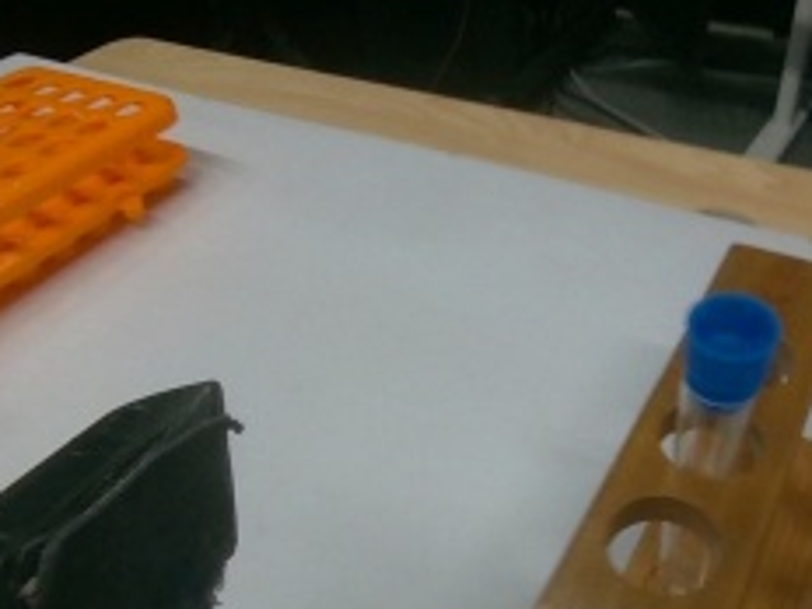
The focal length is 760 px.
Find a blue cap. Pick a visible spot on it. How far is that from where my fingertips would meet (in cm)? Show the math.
Where the fingertips would meet: pixel (565, 431), depth ≈ 11.2 cm
Blue cap: pixel (733, 320), depth ≈ 13.7 cm
Forward = object depth - fingertip depth = 13.7 - 11.2 = 2.5 cm
Right of the fingertips ≈ 3.2 cm
Down from the fingertips ≈ -1.8 cm
Straight-line distance = √(forward² + right² + down²) = √(2.5² + 3.2² + (-1.8)²) = 4.4 cm
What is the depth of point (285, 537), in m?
0.257
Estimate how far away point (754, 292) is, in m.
0.201
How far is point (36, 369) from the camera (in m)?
0.324
